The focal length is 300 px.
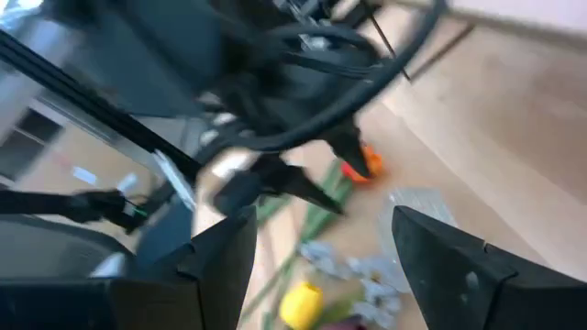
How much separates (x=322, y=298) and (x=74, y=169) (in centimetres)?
317.2

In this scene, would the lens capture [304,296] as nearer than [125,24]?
No

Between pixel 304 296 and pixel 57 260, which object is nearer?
pixel 304 296

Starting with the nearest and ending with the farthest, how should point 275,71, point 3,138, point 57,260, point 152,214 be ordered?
point 275,71
point 152,214
point 57,260
point 3,138

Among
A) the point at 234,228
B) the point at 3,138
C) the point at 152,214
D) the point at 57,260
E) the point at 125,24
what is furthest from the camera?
the point at 3,138

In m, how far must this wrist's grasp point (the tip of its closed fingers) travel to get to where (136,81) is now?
0.104

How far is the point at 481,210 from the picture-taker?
257 millimetres

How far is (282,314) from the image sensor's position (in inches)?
11.20

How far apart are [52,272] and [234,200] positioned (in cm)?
138.0

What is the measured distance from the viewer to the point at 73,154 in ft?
9.222

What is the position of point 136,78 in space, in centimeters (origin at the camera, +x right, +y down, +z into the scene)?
(-7.2, -4.0, 13.4)

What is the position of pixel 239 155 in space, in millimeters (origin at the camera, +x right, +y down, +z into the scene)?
(-116, -24, 629)

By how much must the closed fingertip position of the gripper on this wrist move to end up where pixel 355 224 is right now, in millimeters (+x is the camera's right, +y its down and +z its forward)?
(59, 47, 228)

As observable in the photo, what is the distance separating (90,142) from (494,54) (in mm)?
3627

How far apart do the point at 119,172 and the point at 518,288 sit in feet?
11.766

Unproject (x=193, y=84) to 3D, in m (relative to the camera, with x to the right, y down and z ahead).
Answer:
(-0.046, -0.037, 0.135)

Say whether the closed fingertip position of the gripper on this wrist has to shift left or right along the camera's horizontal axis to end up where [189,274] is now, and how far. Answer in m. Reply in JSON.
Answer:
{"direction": "left", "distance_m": 0.032}

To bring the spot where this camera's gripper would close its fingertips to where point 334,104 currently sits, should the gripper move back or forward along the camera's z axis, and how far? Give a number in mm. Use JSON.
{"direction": "forward", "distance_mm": 64}

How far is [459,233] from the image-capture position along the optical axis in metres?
0.080

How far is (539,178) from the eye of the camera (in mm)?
241

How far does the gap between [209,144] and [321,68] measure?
597 millimetres

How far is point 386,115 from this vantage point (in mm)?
401

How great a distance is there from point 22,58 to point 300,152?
20.43 inches

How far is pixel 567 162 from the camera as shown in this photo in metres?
0.234

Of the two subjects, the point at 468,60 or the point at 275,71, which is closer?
the point at 275,71

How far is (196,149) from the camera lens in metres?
0.767

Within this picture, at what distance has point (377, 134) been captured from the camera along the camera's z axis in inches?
15.47
